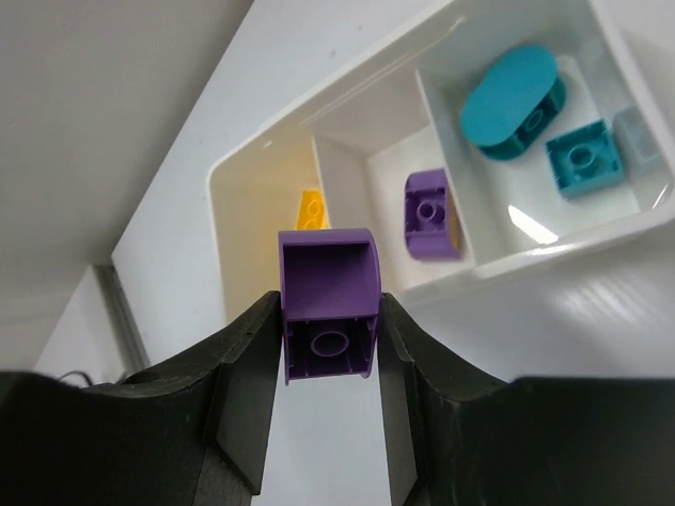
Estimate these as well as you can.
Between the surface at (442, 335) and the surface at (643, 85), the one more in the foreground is the surface at (643, 85).
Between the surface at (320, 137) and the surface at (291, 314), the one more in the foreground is the surface at (291, 314).
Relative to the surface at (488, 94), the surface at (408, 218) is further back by 3.7 centimeters.
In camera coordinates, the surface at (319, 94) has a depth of 25.7 centimeters.
